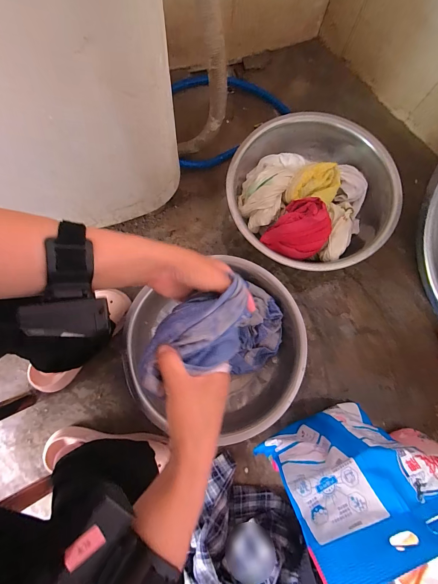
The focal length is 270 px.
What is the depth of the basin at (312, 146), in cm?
63.3
